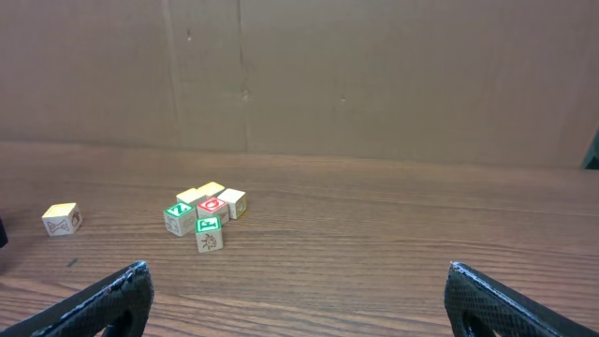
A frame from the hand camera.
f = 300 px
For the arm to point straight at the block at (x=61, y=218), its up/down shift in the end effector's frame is 6 in down.
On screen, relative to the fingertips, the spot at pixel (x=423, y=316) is lower.
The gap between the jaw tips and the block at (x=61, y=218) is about 17 in.
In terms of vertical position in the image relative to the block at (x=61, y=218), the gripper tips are further down.
